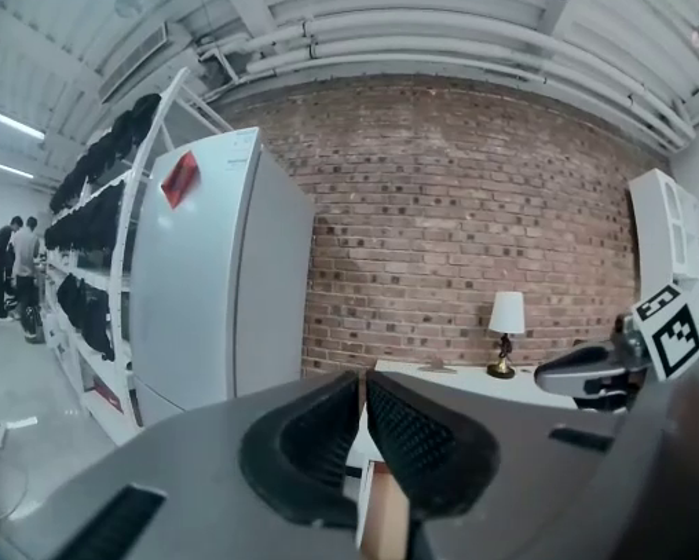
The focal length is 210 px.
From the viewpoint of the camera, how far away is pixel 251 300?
58.5cm

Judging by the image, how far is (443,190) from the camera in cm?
95.0

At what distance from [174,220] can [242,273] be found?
0.968ft

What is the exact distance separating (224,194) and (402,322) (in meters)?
0.889

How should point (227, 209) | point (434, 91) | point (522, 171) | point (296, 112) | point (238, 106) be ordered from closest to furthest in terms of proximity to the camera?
point (227, 209) < point (522, 171) < point (434, 91) < point (296, 112) < point (238, 106)

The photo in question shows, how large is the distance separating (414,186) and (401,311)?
0.650m

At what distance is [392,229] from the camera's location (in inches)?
39.41

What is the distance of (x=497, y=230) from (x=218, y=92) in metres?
2.286

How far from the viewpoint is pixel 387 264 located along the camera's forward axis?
1003 millimetres

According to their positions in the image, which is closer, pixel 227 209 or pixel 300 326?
pixel 227 209

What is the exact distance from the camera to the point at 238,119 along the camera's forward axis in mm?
1256

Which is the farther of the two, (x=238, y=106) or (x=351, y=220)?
(x=238, y=106)

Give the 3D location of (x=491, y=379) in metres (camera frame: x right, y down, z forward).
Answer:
(0.613, 0.443, 0.748)

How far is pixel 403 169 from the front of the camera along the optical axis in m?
0.994

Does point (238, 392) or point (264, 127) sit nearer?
point (238, 392)

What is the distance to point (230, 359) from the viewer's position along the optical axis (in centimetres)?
50.5

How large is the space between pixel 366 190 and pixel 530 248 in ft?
3.040

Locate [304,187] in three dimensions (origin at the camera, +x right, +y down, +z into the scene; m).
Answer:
(-0.261, -0.527, 1.107)

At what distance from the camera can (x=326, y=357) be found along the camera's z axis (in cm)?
105.5

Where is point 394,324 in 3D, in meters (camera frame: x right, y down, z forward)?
(0.218, 0.218, 0.990)

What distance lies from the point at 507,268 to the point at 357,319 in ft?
2.641

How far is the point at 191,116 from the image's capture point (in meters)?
0.719

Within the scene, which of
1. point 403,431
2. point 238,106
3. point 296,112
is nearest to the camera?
point 403,431
